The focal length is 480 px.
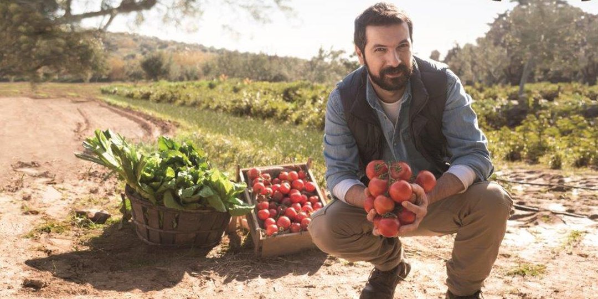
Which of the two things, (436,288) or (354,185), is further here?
(436,288)

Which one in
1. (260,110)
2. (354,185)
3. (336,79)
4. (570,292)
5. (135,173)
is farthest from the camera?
(336,79)

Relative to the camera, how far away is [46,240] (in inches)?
138

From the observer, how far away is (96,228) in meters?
3.91

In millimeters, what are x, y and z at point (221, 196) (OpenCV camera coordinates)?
(-542, 332, 3391)

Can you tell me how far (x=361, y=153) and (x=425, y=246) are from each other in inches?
56.9

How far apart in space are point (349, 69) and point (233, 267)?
66.7 feet

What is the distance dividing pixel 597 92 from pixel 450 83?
1753 centimetres

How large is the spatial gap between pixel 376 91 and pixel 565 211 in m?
2.93

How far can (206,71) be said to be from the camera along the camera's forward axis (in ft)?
144

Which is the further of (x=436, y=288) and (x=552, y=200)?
(x=552, y=200)

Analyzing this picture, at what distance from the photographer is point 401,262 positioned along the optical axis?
105 inches

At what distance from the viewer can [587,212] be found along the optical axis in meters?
4.34

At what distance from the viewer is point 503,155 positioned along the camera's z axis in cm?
729

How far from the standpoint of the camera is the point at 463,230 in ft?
7.50

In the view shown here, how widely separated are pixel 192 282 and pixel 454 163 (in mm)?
1742

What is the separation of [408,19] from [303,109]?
31.4 ft

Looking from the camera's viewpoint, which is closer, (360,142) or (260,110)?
(360,142)

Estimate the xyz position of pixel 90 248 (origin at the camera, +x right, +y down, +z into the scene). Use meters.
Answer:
(-1.51, 0.72, 3.49)

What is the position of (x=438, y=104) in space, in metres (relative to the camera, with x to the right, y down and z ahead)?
(0.69, -0.22, 2.38)

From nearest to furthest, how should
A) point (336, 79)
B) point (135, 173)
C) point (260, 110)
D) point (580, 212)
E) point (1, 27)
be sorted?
point (135, 173) < point (580, 212) < point (1, 27) < point (260, 110) < point (336, 79)

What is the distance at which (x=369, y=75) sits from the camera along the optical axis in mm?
2422

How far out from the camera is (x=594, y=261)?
3209 millimetres
